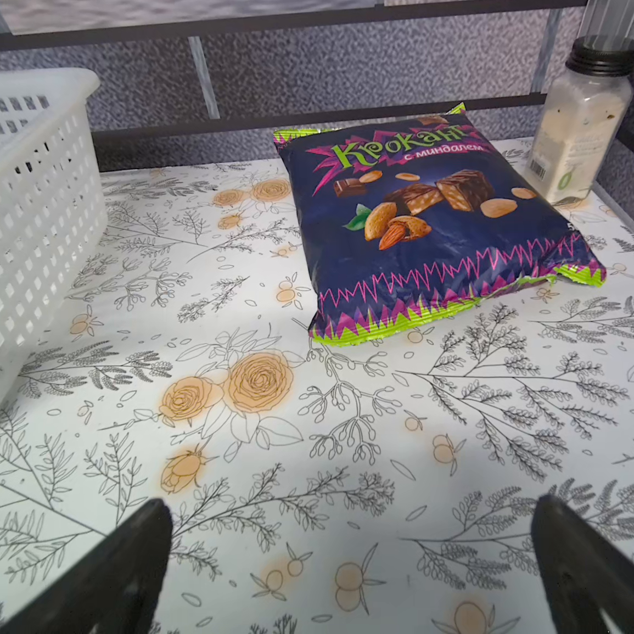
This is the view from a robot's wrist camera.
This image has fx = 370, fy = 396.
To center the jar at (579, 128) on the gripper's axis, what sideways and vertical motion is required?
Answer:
Right: 0.172 m and up: 0.076 m
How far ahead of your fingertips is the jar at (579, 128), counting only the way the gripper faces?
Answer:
0.243 m
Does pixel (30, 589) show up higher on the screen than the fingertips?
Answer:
No
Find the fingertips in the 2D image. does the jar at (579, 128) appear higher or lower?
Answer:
Higher
